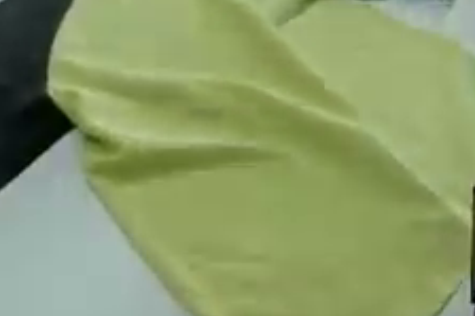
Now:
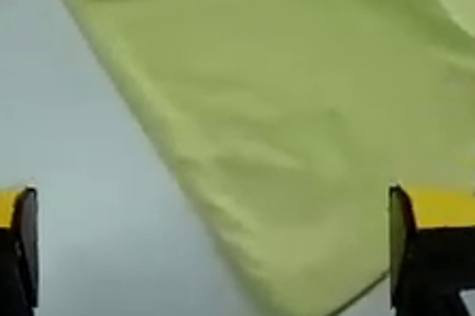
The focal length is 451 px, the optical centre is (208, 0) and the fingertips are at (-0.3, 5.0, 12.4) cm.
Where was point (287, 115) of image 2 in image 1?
[286, 276]
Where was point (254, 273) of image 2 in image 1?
out of view
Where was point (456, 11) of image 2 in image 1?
[419, 169]
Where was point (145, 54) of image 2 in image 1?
[165, 232]
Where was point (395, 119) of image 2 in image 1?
[370, 269]
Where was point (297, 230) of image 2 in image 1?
out of view
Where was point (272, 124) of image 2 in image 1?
[275, 283]
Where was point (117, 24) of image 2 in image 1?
[138, 206]
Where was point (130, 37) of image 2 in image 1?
[150, 217]
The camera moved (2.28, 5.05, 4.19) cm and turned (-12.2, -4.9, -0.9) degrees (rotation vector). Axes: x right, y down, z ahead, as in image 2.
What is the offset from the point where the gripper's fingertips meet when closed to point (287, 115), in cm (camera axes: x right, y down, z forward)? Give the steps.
Same point in image 1: (286, 276)
Lens distortion: too large to triangulate
Depth ≈ 17.7 cm
Right of the camera ≈ 3.2 cm
Down from the camera ≈ 4.7 cm
Offset = (right, down, depth) - fingertips = (3.2, 4.7, 17.7) - (-0.3, 5.0, 12.4) = (3.5, -0.3, 5.3) cm
Between the fingers? no
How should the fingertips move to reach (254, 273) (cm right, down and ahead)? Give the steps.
Same point in image 1: out of view, so can't triangulate
Depth ≈ 13.0 cm
Right of the camera ≈ 1.6 cm
Down from the camera ≈ 9.1 cm
Offset = (right, down, depth) - fingertips = (1.6, 9.1, 13.0) - (-0.3, 5.0, 12.4) = (1.9, 4.1, 0.6) cm
Between the fingers? no
